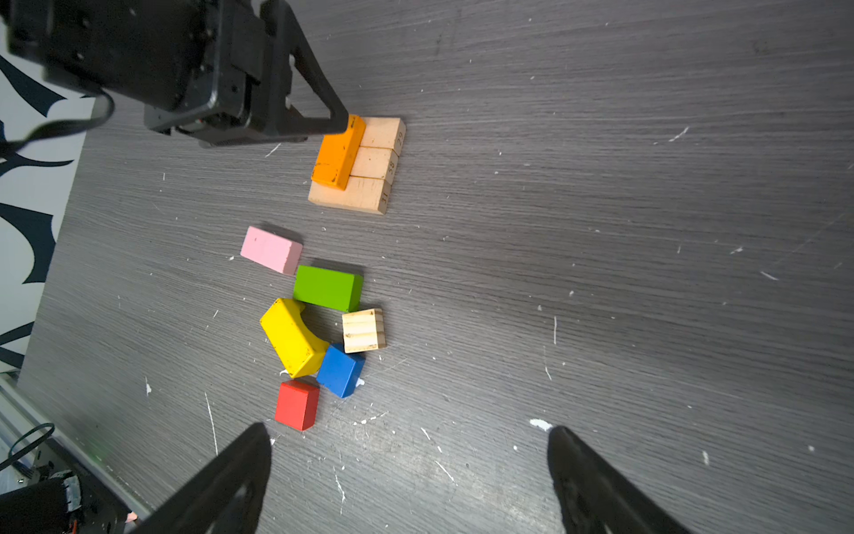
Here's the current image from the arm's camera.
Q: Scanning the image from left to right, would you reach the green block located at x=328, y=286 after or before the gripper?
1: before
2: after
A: 1
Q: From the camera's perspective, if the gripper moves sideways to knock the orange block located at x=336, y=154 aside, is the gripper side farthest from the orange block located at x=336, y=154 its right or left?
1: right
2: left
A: 1
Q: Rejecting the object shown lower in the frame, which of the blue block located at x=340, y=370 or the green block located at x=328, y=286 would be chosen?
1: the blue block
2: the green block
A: 2
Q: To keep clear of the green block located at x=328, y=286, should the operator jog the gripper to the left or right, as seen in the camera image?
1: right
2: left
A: 1
